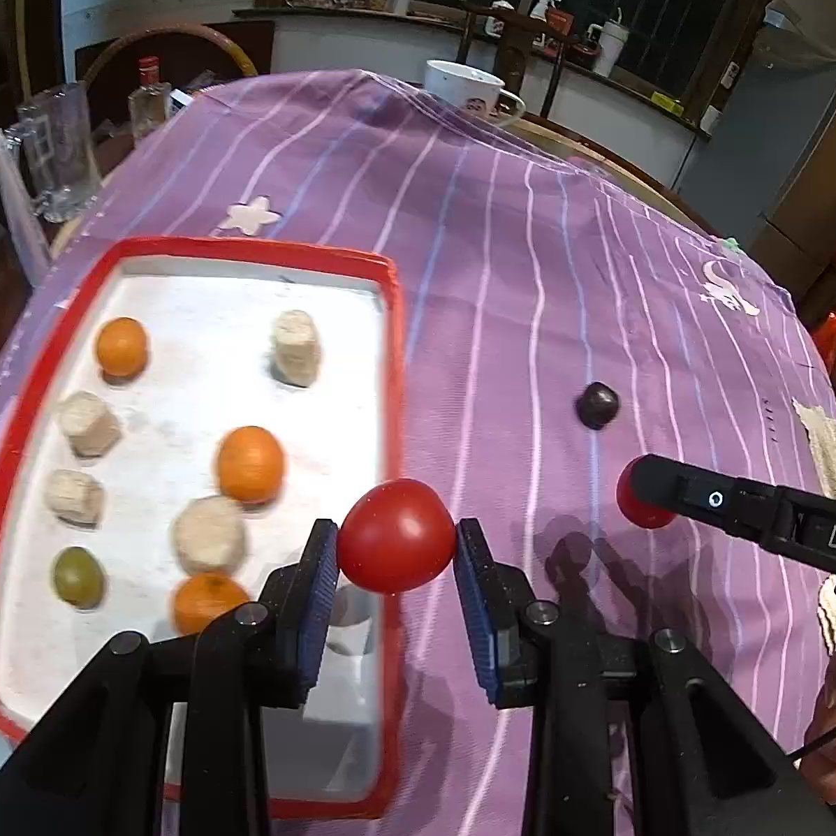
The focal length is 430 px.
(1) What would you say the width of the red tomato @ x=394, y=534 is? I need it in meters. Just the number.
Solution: 0.033
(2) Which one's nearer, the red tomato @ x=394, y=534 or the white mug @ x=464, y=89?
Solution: red tomato
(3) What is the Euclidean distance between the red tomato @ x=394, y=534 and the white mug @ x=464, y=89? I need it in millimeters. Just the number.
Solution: 527
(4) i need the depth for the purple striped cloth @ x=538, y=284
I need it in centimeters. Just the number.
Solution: 32.8
